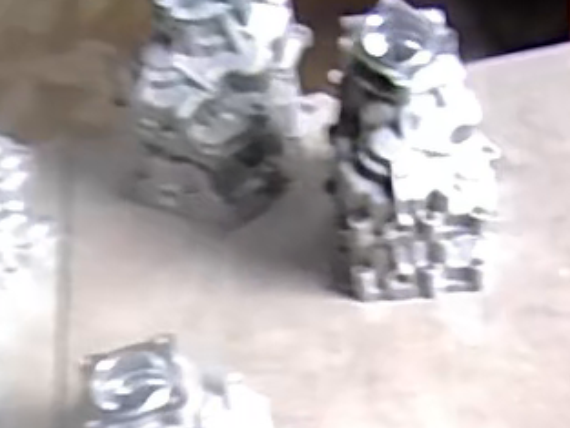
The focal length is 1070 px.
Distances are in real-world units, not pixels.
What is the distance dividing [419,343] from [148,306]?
33.5cm

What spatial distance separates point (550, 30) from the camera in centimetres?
212.3

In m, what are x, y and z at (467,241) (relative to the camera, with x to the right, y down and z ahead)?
(0.207, 0.031, 1.212)

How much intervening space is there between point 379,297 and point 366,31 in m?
0.33

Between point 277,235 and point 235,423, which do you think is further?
point 277,235

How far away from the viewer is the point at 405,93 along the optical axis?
106.0 centimetres

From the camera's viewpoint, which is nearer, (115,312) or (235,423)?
(235,423)

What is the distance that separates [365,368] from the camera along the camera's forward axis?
1200 mm

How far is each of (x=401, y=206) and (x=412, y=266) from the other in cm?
11.5

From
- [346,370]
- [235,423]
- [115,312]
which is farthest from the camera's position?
[115,312]

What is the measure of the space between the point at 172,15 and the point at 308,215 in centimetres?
33.2

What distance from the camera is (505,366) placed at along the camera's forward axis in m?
1.16

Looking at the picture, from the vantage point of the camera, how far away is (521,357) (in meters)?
1.17

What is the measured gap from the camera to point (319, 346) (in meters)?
1.23

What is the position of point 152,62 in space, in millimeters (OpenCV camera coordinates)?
(-154, -177, 1272)

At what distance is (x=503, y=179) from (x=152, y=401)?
56.9 cm

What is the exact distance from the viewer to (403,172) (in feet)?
3.69

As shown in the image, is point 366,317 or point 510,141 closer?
point 366,317

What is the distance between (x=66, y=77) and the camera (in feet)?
7.81

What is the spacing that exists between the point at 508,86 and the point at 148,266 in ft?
1.75

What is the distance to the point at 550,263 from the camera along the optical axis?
1228 millimetres

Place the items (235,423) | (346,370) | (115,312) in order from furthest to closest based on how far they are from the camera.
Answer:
(115,312)
(346,370)
(235,423)

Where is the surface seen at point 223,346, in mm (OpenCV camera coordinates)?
(-68, 150, 1242)
